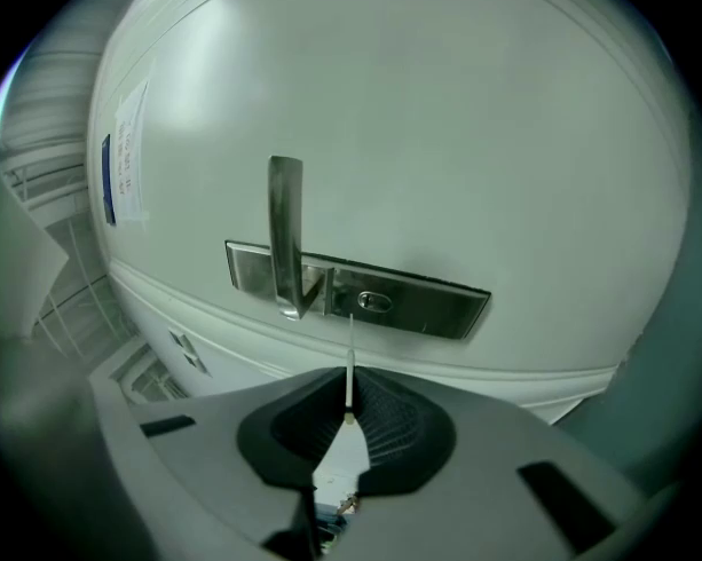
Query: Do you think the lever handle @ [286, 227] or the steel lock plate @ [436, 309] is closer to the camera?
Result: The lever handle.
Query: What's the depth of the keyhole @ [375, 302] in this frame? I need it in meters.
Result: 0.192 m.
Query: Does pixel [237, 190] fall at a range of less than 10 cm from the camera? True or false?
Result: False.
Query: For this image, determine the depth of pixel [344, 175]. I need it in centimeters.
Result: 14.9 cm.
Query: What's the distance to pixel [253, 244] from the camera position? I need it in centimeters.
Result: 19.5 cm.
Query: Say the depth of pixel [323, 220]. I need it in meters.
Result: 0.171 m.
